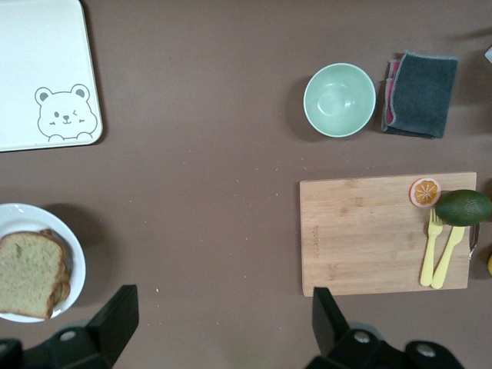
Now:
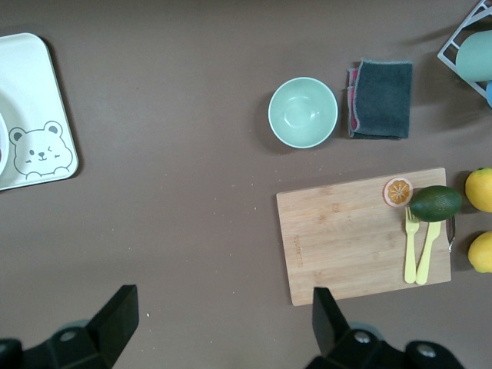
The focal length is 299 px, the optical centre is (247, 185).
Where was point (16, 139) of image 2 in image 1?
[42, 99]
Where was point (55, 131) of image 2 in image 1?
[82, 95]
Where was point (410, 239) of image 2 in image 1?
[431, 242]
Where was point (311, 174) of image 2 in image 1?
[338, 166]
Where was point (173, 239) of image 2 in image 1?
[190, 217]
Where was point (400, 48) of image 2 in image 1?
[447, 42]
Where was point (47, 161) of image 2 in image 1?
[71, 125]
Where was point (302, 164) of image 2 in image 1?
[330, 154]
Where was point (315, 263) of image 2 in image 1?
[331, 255]
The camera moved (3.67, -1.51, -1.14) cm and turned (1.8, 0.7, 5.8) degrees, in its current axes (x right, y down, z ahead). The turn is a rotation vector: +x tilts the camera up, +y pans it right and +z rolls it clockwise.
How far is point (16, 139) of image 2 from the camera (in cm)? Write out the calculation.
In image 1: (42, 99)
Lens distortion: small
Corrected for the turn = (42, 99) rotated by (-1.8, -0.7, -5.8) degrees = (31, 130)
Shift in x = 31 - 16 = 15 px
Pixels from centre = 31 - 247 = -216 px
Depth = (focal length · move right - pixels from centre · move ahead) / shift = (299 · 3.67 - (-216) · (-1.14)) / 15 = (1097.33 - 246.24) / 15 = 851.09 / 15 = 56.7 cm
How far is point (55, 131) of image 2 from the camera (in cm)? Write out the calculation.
In image 1: (82, 95)
Lens distortion: small
Corrected for the turn = (82, 95) rotated by (-1.8, -0.7, -5.8) degrees = (71, 122)
Shift in x = 71 - 55 = 16 px
Pixels from centre = 71 - 247 = -176 px
Depth = (focal length · move right - pixels from centre · move ahead) / shift = (299 · 3.67 - (-176) · (-1.14)) / 16 = (1097.33 - 200.64) / 16 = 896.69 / 16 = 56.0 cm
